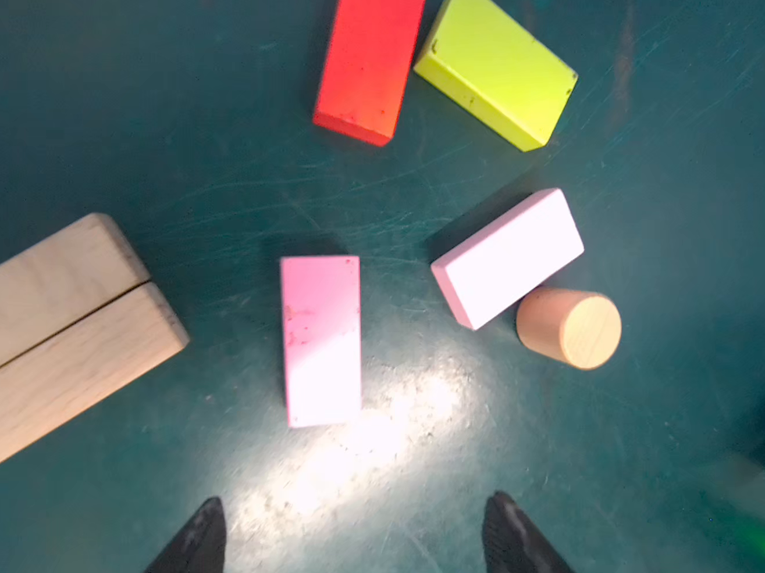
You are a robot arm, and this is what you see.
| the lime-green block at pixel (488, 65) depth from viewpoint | 5.9 inches |
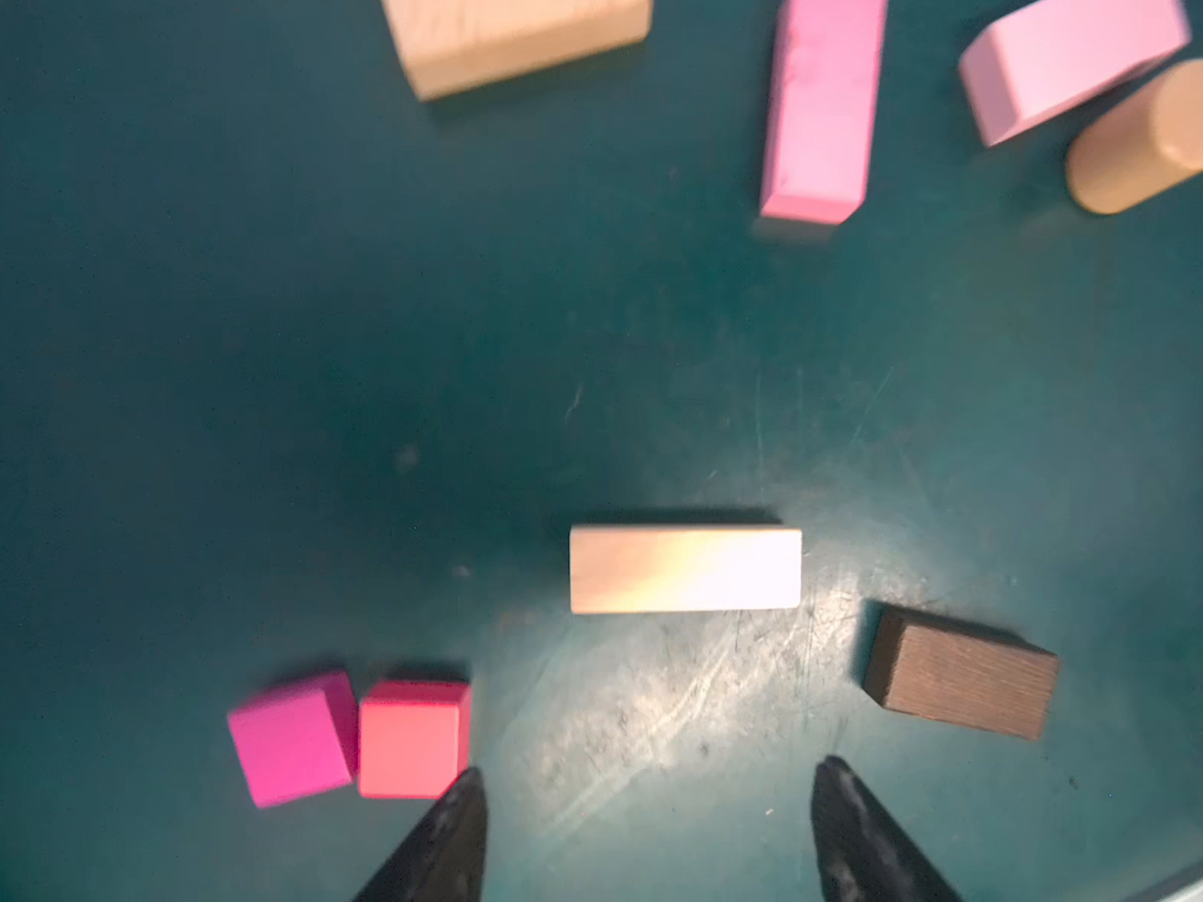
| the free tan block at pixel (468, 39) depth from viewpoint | 5.7 inches |
